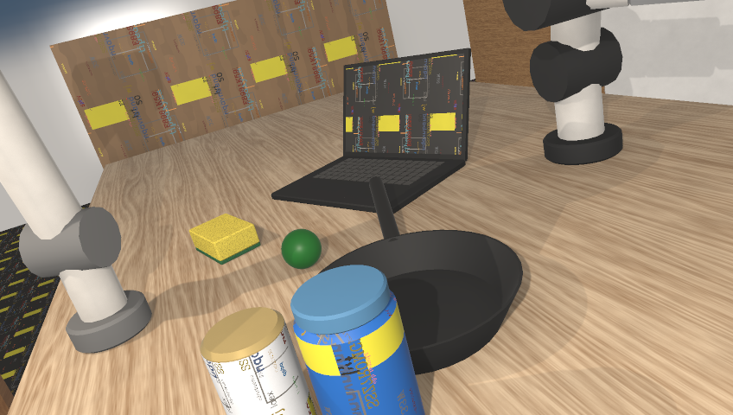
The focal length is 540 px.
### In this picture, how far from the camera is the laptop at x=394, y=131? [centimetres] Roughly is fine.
Approx. 111 centimetres.

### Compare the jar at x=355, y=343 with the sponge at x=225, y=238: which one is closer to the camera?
The jar.

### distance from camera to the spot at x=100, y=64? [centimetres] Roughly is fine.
Approx. 184 centimetres.

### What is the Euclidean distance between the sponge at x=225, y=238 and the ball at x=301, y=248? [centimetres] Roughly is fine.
Approx. 17 centimetres.

